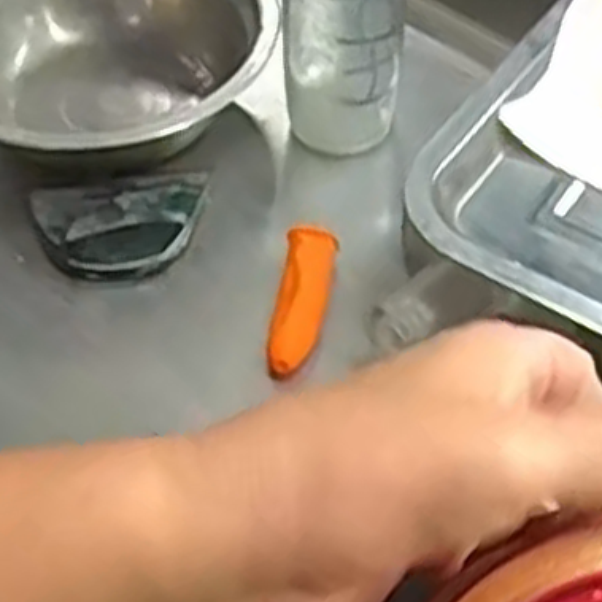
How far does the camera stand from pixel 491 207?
0.430 meters

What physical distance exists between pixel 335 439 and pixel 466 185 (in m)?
0.227

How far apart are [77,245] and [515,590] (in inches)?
11.66

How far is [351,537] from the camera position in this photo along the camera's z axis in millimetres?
224

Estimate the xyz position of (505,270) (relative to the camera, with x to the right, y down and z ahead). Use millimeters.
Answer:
(73, -11, 393)

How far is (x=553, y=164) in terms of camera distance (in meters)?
0.447

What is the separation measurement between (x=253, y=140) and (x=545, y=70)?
0.141 m

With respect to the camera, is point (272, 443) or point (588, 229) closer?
point (272, 443)

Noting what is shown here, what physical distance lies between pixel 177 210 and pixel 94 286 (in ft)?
0.166

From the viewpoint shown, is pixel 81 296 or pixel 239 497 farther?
pixel 81 296

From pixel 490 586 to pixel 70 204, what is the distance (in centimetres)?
31.2

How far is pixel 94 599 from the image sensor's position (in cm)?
22.9

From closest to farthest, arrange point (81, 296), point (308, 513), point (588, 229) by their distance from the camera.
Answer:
point (308, 513) → point (588, 229) → point (81, 296)

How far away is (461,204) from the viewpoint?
1.411 ft

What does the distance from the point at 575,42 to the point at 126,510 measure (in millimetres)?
330

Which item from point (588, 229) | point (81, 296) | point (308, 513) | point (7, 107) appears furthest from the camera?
point (7, 107)

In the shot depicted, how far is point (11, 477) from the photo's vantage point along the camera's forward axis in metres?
0.233

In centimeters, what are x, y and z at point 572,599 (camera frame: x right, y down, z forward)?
(6.0, 6.5, 23.5)

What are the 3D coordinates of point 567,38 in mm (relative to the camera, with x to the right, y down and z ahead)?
(114, -111, 475)

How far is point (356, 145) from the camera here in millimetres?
523

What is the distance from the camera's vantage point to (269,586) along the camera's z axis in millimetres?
232

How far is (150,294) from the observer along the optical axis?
476 mm

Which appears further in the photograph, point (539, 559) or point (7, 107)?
point (7, 107)
